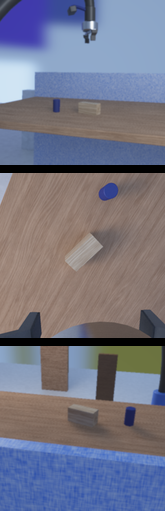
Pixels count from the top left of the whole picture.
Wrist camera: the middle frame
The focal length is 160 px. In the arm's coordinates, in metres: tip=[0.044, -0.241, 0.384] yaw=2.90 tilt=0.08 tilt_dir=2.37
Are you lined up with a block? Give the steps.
Block: at (83, 252)
Spot straight below the gripper: (72, 245)
Error right in the picture ~ 0.026 m
Error up in the picture ~ -0.008 m
Picture right, in the arm's axes = (cos(yaw), sin(yaw)) = (cos(2.90), sin(2.90)) = (-0.971, 0.239)
Picture up, in the arm's axes = (-sin(yaw), cos(yaw)) = (-0.239, -0.971)
Move = error right * picture right + error up * picture up = 0.026 * (-0.971, 0.239) + (-0.008) * (-0.239, -0.971) = (-0.023, 0.014) m
New position = tip + move = (0.044, -0.241) + (-0.023, 0.014) = (0.021, -0.227) m
Distance to move = sqrt((-0.023)**2 + 0.014**2) = 0.027 m
Lined up (within 0.02 m)? 0.027 >= 0.02, so no
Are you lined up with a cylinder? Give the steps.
Cylinder: at (108, 192)
Spot straight below the gripper: (72, 245)
Error right in the picture ~ 0.085 m
Error up in the picture ~ 0.138 m
Picture right, in the arm's axes = (cos(yaw), sin(yaw)) = (cos(2.90), sin(2.90)) = (-0.971, 0.239)
Picture up, in the arm's axes = (-sin(yaw), cos(yaw)) = (-0.239, -0.971)
Move = error right * picture right + error up * picture up = 0.085 * (-0.971, 0.239) + 0.138 * (-0.239, -0.971) = (-0.116, -0.114) m
New position = tip + move = (0.044, -0.241) + (-0.116, -0.114) = (-0.072, -0.355) m
Distance to move = sqrt((-0.116)**2 + (-0.114)**2) = 0.163 m
Lined up (within 0.02 m)? 0.163 >= 0.02, so no
